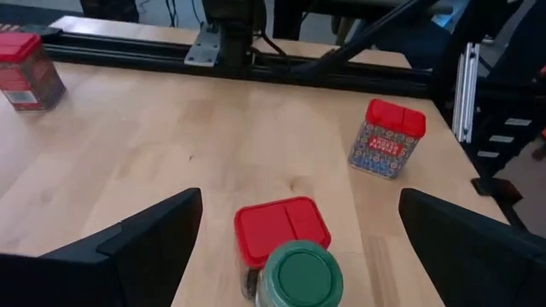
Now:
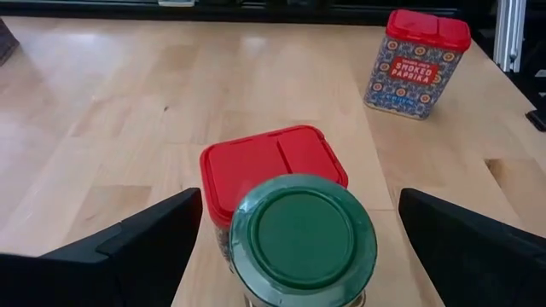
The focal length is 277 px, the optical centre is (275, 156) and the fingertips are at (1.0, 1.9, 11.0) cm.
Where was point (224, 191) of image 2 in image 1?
[253, 244]
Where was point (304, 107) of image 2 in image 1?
[302, 163]
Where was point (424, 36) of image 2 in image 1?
[392, 124]
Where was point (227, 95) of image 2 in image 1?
[239, 148]
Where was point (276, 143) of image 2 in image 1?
[285, 209]
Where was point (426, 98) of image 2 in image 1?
[395, 165]
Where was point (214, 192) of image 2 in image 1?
[245, 245]
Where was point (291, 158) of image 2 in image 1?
[294, 222]
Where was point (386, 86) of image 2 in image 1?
[365, 153]
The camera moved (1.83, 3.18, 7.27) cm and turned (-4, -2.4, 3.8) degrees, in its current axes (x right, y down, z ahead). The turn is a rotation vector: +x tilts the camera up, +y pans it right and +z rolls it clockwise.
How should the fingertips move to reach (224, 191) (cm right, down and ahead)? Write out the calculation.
Match in image 1: (253, 244)
Lens distortion: small
With the camera's turn undone = (253, 244) rotated by (4, 2.4, -3.8) degrees = (270, 224)
Disparity in x = 270 − 224 = 46 px
Pixels from centre = 270 − 275 = -5 px
Depth = (focal length × move right − pixels from centre × move ahead) / disparity = (277 × 1.83 − (-5) × 7.27) / 46 = (506.91 − (-36.35)) / 46 = 543.26 / 46 = 11.8 cm
Right of the camera = (x − centre x) × depth / focal length = (224 − 275) × 11.8 / 277 = -2.2 cm
Down from the camera = (y − centre y) × depth / focal length = (191 − 156) × 11.8 / 277 = 1.5 cm
From the fingertips = (right, down, depth) − fingertips = (-2.2, 1.5, 11.8) − (1.0, 1.9, 11.0) = (-3.2, -0.4, 0.8) cm
Between the fingers? maybe
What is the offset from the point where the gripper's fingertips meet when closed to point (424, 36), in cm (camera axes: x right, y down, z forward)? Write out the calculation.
Match in image 1: (392, 124)
Lens distortion: small
With the camera's turn undone = (392, 124) rotated by (4, 2.4, -3.8) degrees = (404, 95)
Disparity in y = 95 − 36 = 59 px
Pixels from centre = 95 − 156 = -61 px
Depth = (focal length × move down − pixels from centre × move ahead) / disparity = (277 × 3.18 − (-61) × 7.27) / 59 = (880.86 − (-443.47)) / 59 = 1324.33 / 59 = 22.4 cm
Right of the camera ≈ 12.2 cm
Down from the camera ≈ -9.8 cm
From the fingertips = (right, down, depth) − fingertips = (12.2, -9.8, 22.4) − (1.0, 1.9, 11.0) = (11.2, -11.7, 11.4) cm
Between the fingers? no
